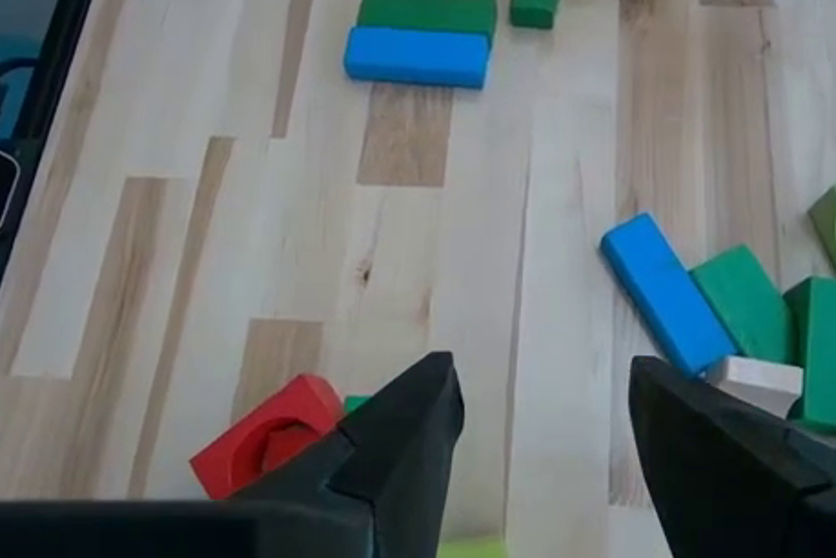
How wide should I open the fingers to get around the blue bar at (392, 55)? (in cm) Looks like 2.8 centimeters.
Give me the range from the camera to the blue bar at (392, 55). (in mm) Close to 313 millimeters.
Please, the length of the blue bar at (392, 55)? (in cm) About 7.6 centimeters, I think.
